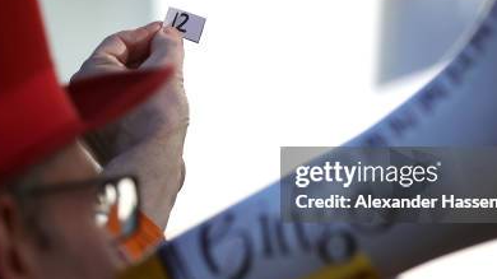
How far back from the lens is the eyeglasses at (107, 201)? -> Roughly 119.8 centimeters.
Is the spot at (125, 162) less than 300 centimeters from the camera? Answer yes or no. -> yes
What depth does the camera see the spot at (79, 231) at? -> 114.1 centimeters from the camera.
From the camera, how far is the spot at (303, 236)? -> Around 114.3 centimeters.
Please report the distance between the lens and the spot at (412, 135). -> That's 117.1 centimeters.
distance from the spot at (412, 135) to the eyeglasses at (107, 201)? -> Looks like 18.2 centimeters.
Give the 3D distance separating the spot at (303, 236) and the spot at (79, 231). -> Close to 12.5 centimeters.
